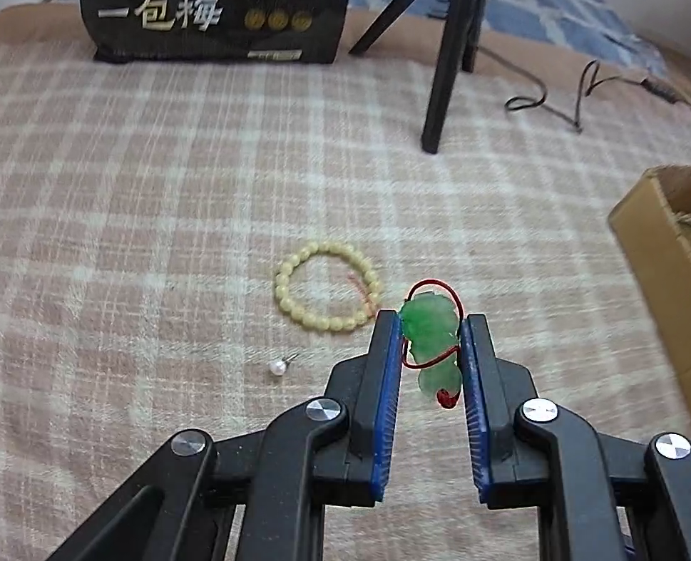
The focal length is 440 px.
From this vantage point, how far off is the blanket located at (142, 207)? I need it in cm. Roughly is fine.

26 centimetres

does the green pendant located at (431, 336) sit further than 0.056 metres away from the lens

yes

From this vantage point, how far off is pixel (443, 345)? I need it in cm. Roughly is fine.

12 centimetres

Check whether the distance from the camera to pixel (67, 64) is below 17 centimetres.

no

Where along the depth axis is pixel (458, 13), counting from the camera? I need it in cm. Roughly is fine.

27 centimetres

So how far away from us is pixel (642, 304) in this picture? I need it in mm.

278 millimetres

